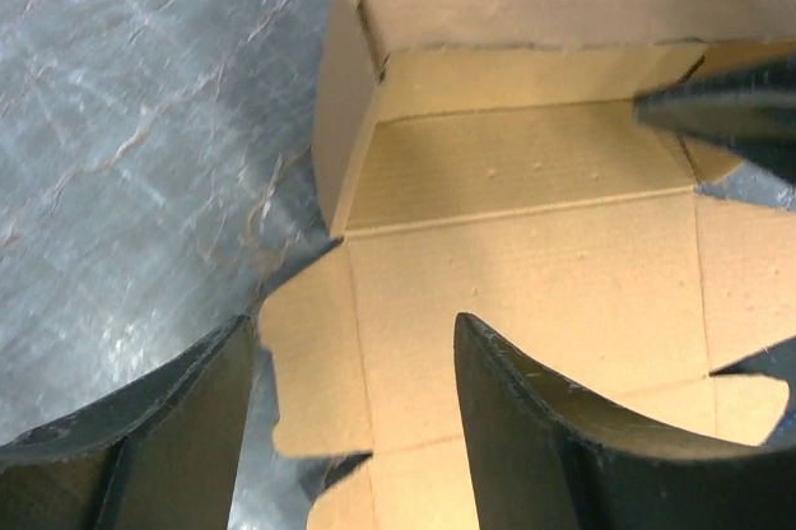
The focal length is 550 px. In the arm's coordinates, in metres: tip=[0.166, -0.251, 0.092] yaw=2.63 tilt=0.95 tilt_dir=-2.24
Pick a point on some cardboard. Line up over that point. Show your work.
Cardboard: pixel (513, 207)
Spot straight below the gripper: (314, 315)
Error right in the image ~ 0.086 m
Error up in the image ~ 0.046 m
Image right, in the arm's axes = (cos(yaw), sin(yaw)) = (cos(2.63), sin(2.63)) = (-0.872, 0.490)
Image up, in the arm's axes = (-sin(yaw), cos(yaw)) = (-0.490, -0.872)
Move = error right * image right + error up * image up = 0.086 * (-0.872, 0.490) + 0.046 * (-0.490, -0.872) = (-0.098, 0.002) m
Target = tip + move = (0.166, -0.251) + (-0.098, 0.002) = (0.068, -0.249) m
Length of the move = sqrt((-0.098)**2 + 0.002**2) = 0.098 m
Lined up already (within 0.02 m)? 0.098 >= 0.02, so no
